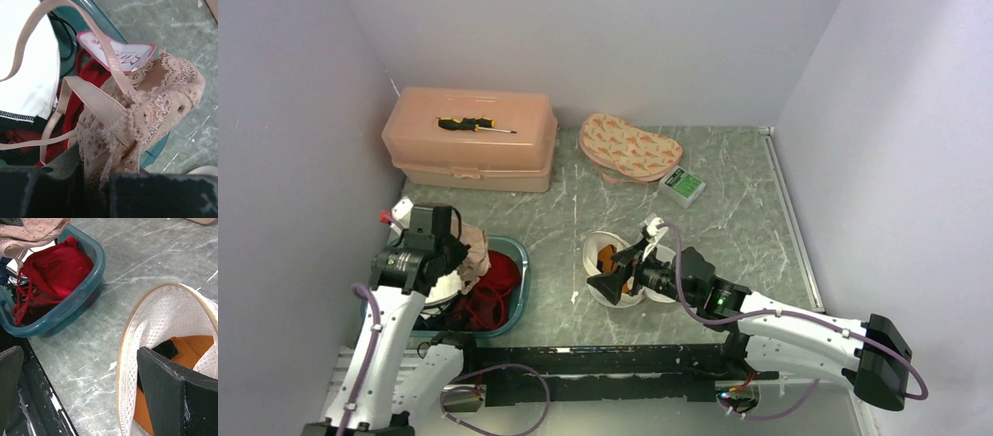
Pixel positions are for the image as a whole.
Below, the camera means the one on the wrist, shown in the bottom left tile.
[INFO] camera range to the bag at <168, 313>: 0.232 m.
[INFO] distance camera to the tub at <91, 250>: 0.395 m.
[INFO] the red bra at <59, 265> camera range: 0.373 m.
[INFO] depth to pixel <77, 277>: 0.379 m.
[INFO] pixel <72, 229> camera range: 0.436 m.
[INFO] viewer distance to pixel <114, 299>: 0.409 m.
[INFO] more remote of pixel <198, 331> and pixel <48, 267>: Pixel <48, 267>.
[INFO] distance camera to pixel <20, 409>: 0.356 m.
